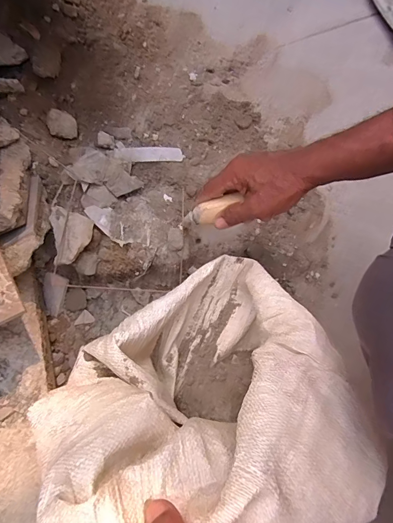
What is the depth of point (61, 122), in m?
0.598
